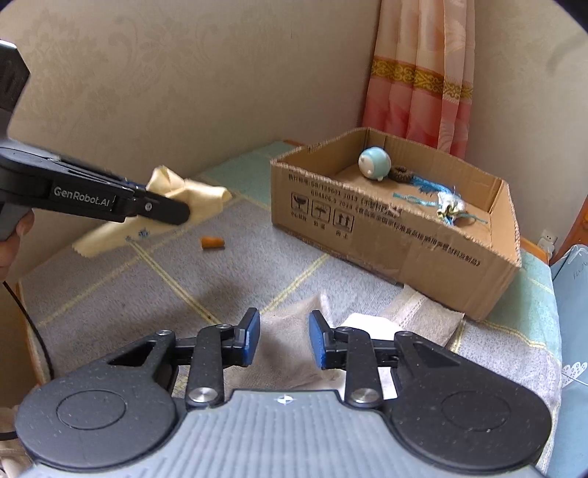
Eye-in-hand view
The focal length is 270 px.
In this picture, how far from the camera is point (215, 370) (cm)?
6.9 centimetres

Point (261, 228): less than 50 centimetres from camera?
Yes

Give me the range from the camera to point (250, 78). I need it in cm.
40.6 centimetres

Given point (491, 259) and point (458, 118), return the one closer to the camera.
Point (491, 259)

